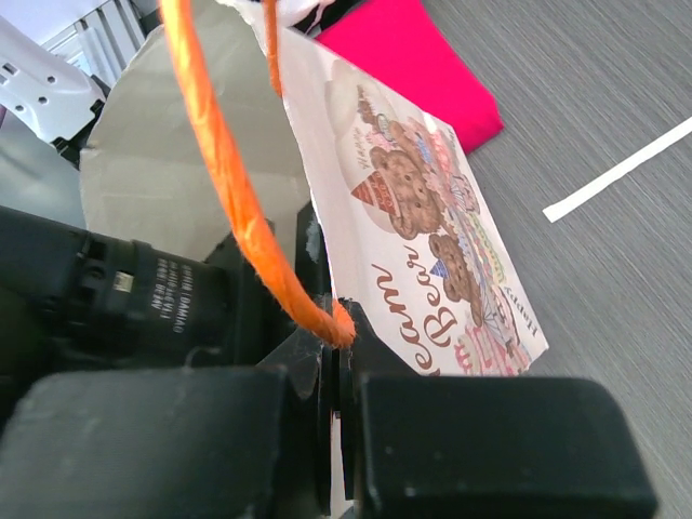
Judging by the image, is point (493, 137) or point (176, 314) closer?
point (176, 314)

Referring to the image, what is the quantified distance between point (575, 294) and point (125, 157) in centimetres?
37.9

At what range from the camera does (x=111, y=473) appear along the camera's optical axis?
0.099 ft

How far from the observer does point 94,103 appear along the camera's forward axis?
364mm

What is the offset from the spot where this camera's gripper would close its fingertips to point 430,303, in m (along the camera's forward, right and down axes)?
(0.045, 0.041, 0.002)

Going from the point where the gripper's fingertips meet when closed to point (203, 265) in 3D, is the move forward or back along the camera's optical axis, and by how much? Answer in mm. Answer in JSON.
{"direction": "forward", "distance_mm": 34}

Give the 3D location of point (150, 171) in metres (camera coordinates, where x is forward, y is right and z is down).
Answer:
(0.238, -0.111, -0.050)

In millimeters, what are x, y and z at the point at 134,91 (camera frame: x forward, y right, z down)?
(211, -107, -84)

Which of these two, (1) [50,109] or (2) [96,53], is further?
(2) [96,53]

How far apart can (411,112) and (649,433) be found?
33.3 centimetres

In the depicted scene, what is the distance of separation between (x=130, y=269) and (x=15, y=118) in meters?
0.647

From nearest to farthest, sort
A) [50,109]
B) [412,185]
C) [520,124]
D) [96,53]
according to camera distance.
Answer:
[412,185] < [50,109] < [520,124] < [96,53]

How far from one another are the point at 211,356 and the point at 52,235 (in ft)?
0.232

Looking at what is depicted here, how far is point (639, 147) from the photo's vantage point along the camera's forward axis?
40.6 centimetres

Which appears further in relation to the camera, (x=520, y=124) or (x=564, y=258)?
(x=520, y=124)

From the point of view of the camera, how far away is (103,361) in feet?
0.489

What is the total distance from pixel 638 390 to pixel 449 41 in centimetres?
40.3

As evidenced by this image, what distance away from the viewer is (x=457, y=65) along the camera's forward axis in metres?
0.443

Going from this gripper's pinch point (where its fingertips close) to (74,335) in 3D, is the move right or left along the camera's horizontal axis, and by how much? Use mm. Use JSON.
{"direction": "left", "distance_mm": 90}

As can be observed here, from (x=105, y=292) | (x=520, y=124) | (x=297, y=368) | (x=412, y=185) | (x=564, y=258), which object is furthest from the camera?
(x=520, y=124)

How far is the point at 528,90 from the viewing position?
1.457 ft

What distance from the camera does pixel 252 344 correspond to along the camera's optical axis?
16.9 centimetres

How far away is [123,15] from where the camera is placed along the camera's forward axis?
23.92 inches

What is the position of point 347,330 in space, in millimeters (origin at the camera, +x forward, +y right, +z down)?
(108, 0, 18)

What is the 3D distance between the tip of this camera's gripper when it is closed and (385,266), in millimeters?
38

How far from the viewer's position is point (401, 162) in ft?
0.720

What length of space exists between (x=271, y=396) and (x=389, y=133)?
201 millimetres
